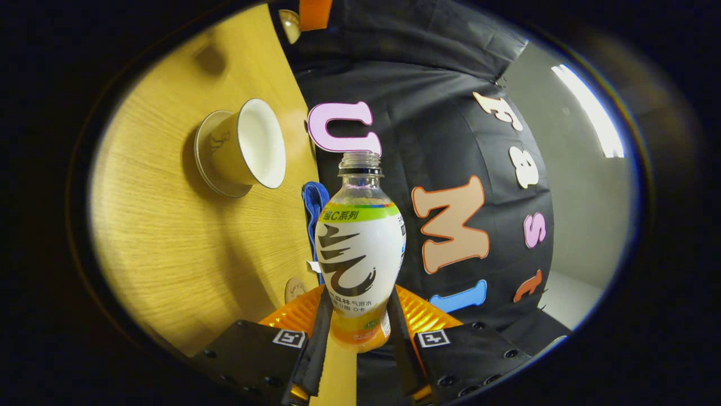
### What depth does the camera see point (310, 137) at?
0.622 metres

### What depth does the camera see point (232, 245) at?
0.134 metres

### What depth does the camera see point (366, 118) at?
0.632 metres

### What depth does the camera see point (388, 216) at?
0.097 metres

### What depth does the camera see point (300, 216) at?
0.367 metres

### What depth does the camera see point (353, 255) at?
0.089 metres

